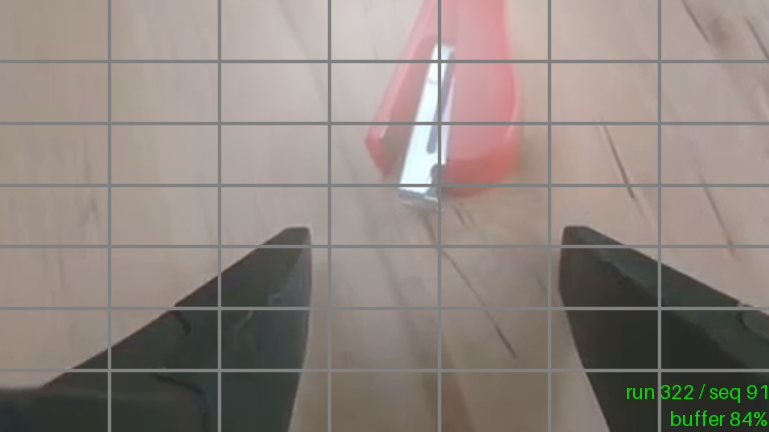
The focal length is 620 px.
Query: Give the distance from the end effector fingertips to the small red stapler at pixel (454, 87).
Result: The distance from the fingertips to the small red stapler at pixel (454, 87) is 2.9 cm.
